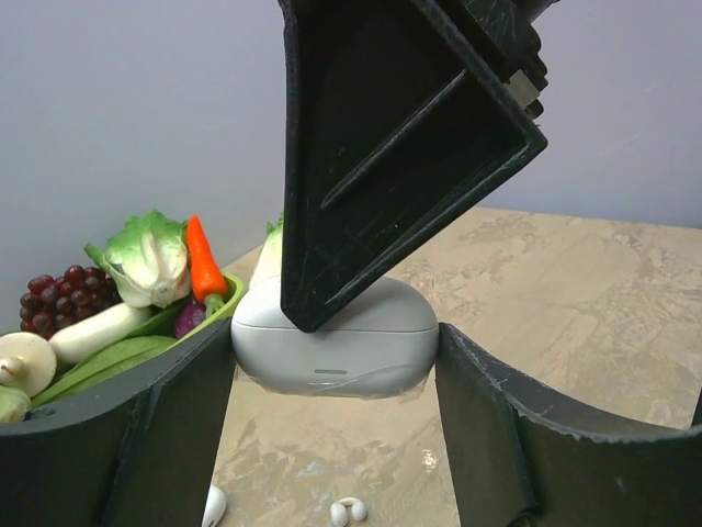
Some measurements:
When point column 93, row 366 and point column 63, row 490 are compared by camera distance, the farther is point column 93, row 366.
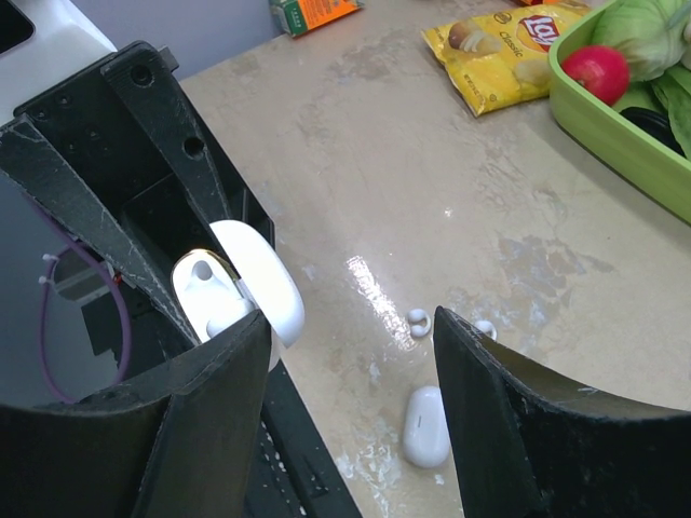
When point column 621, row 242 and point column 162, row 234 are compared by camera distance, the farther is point column 621, row 242.
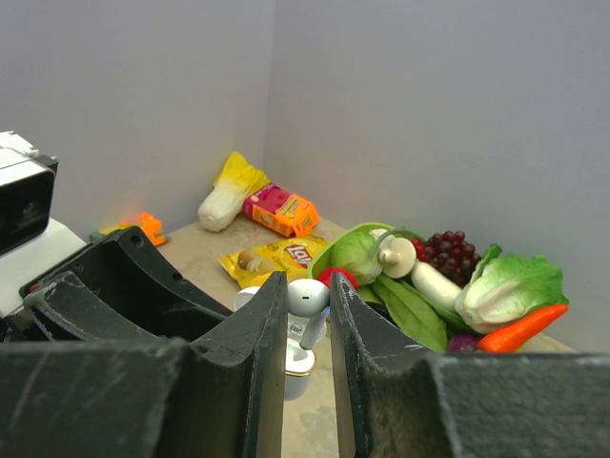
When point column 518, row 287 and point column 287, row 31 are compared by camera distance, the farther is point column 287, row 31.
